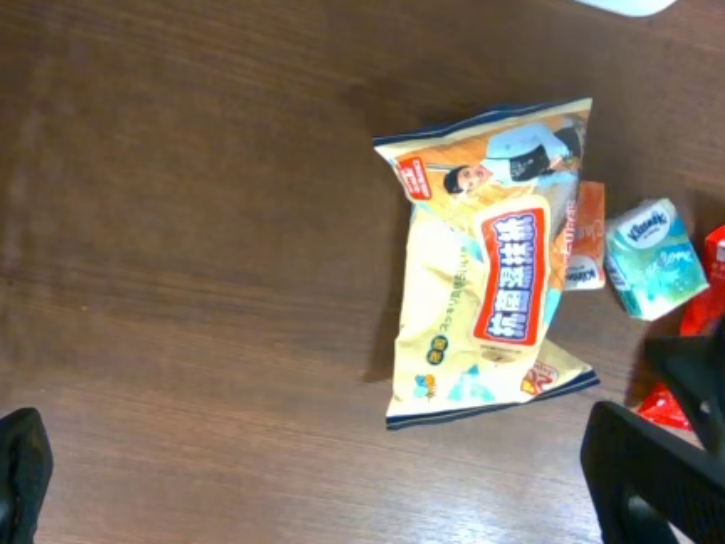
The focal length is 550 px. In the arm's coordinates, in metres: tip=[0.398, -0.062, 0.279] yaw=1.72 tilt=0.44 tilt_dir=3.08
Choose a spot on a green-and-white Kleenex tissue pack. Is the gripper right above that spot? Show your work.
Green-and-white Kleenex tissue pack: pixel (651, 261)
Spot straight below the gripper: (279, 278)
Gap right in the picture: about 0.260 m
Gap up in the picture: about 0.015 m
Picture right, in the arm's axes = (cos(yaw), sin(yaw)) = (cos(1.72), sin(1.72)) = (-0.149, 0.989)
Picture up, in the arm's axes = (-sin(yaw), cos(yaw)) = (-0.989, -0.149)
Move = gap right * picture right + gap up * picture up = 0.260 * (-0.149, 0.989) + 0.015 * (-0.989, -0.149) = (-0.054, 0.255) m
Target = tip + move = (0.398, -0.062) + (-0.054, 0.255) = (0.344, 0.193) m
Length of the move = sqrt((-0.054)^2 + 0.255^2) = 0.261 m
Lined up (within 0.02 m)? 0.261 >= 0.02, so no
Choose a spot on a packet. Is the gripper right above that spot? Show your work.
Packet: pixel (458, 381)
Spot straight below the gripper: (279, 278)
Gap right in the picture: about 0.111 m
Gap up in the picture: about -0.059 m
Picture right, in the arm's axes = (cos(yaw), sin(yaw)) = (cos(1.72), sin(1.72)) = (-0.149, 0.989)
Picture up, in the arm's axes = (-sin(yaw), cos(yaw)) = (-0.989, -0.149)
Move = gap right * picture right + gap up * picture up = 0.111 * (-0.149, 0.989) + (-0.059) * (-0.989, -0.149) = (0.042, 0.119) m
Target = tip + move = (0.398, -0.062) + (0.042, 0.119) = (0.440, 0.057) m
Length of the move = sqrt(0.042^2 + 0.119^2) = 0.126 m
Lined up (within 0.02 m)? 0.126 >= 0.02, so no
